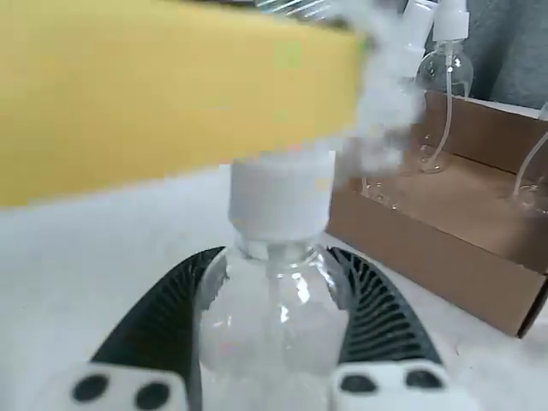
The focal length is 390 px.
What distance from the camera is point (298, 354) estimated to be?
4.28 inches

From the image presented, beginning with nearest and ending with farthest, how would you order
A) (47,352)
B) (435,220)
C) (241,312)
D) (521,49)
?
(241,312) → (47,352) → (435,220) → (521,49)

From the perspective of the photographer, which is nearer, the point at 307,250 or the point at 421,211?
the point at 307,250

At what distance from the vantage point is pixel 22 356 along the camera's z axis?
0.772 feet

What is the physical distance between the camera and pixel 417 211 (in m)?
0.335

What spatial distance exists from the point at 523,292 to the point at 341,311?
0.161 metres

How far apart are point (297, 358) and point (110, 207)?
0.917 ft

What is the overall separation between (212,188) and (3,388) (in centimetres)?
20.3

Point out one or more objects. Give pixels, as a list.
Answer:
- clear bottle (265, 325)

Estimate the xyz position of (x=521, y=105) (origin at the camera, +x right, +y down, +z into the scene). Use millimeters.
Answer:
(299, -124, 480)

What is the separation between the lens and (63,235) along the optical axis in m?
0.320

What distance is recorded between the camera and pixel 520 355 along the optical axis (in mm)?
213

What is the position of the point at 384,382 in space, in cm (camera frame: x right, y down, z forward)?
(2.0, 3.4, 7.5)

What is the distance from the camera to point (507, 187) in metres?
0.351

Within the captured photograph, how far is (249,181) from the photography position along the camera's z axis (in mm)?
93

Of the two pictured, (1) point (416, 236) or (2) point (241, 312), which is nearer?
(2) point (241, 312)

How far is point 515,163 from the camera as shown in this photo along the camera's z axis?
357 millimetres

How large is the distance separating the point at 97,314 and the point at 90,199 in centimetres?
13.5
